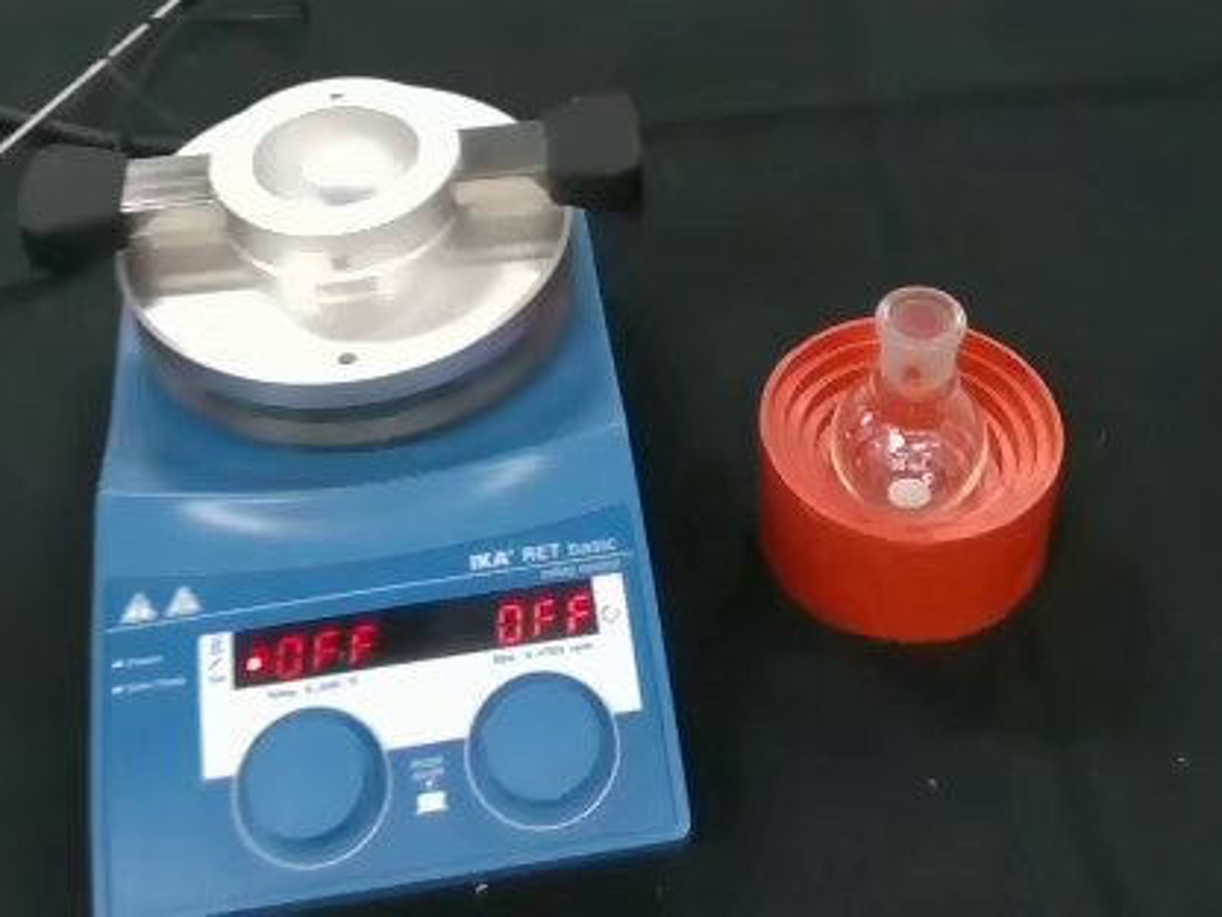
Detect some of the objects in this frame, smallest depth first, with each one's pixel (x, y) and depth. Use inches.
- blue hotplate stirrer: [374, 592], 20.1 in
- red round flask holder: [856, 568], 21.3 in

